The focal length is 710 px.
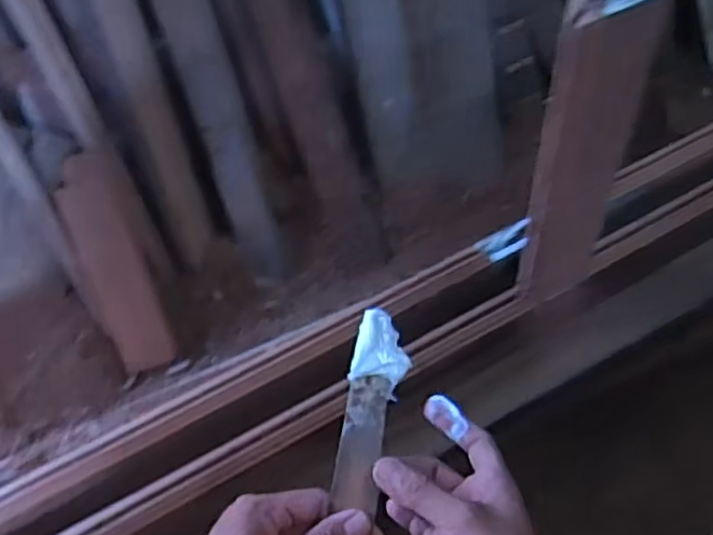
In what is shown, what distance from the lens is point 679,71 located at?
191.7 cm

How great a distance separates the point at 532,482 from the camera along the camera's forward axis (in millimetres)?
1460

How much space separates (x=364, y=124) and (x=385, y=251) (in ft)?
0.88

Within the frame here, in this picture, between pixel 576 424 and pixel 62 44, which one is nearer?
pixel 62 44

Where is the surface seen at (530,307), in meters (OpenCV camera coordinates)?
(0.201, 0.047, 0.823)

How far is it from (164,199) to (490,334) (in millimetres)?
755

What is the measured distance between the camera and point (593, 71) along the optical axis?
0.57 meters

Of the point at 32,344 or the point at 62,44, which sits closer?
the point at 62,44

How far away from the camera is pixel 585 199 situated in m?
0.69

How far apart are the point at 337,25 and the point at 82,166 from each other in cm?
53.1

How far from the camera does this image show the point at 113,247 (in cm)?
130.5

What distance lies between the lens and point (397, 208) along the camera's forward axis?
4.752 feet

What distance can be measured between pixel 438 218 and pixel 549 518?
655 millimetres

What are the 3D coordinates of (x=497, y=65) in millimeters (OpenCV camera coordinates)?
(286, -409, 1442)

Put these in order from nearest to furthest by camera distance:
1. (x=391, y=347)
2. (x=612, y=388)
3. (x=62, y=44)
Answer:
(x=391, y=347)
(x=62, y=44)
(x=612, y=388)

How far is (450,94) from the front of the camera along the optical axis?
1.40 meters

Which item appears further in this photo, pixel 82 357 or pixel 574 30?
pixel 82 357

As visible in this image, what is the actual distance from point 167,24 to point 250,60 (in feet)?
0.51

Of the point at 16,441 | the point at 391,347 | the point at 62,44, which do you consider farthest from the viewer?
the point at 16,441

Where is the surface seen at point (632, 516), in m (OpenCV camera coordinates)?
(0.551, 0.496, 1.422)

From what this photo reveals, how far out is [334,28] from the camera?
134.0 centimetres

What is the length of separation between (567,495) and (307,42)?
3.380ft

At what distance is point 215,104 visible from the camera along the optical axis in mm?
1287
